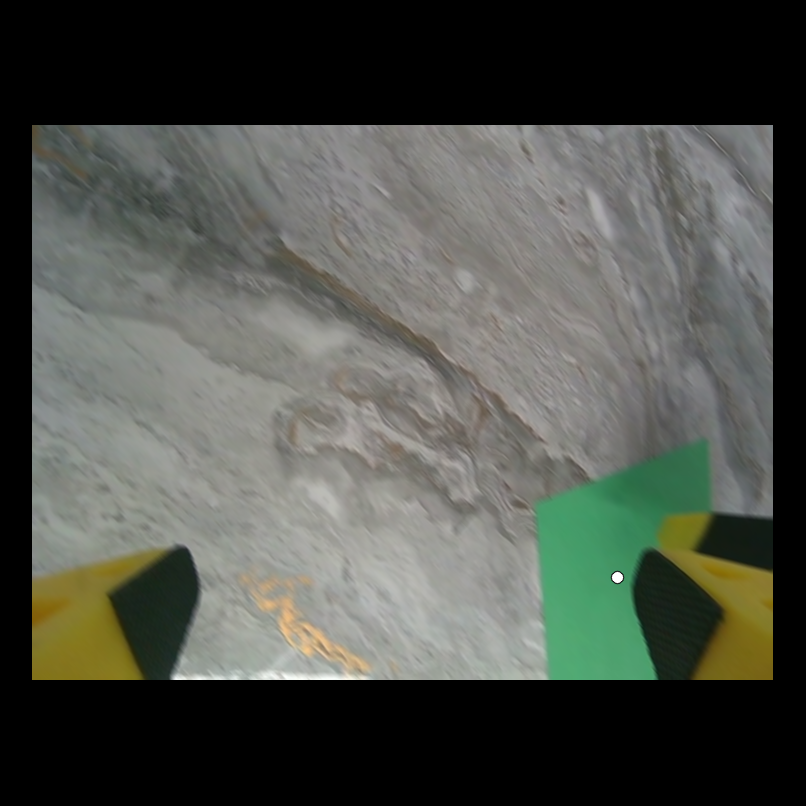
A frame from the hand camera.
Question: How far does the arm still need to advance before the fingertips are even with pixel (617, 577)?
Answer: About 0.139m

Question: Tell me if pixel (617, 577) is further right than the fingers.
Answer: Yep

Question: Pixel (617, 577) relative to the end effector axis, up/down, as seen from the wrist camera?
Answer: Down by 0.148m

